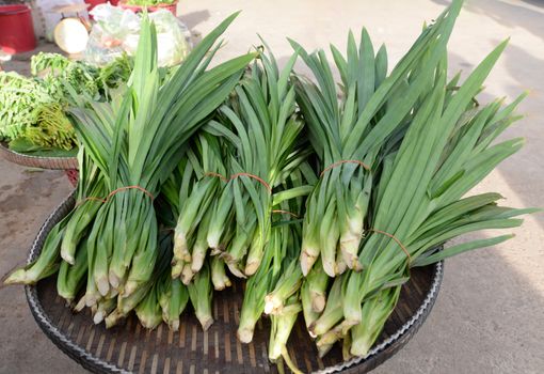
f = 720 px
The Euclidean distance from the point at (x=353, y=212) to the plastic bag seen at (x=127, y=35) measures 1.48 meters.
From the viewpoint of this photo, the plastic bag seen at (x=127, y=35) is 2.52 meters away.
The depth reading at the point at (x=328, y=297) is 1.32 meters.
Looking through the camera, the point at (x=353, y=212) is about 1.32 meters away.
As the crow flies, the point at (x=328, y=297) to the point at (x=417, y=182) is 0.27 meters.
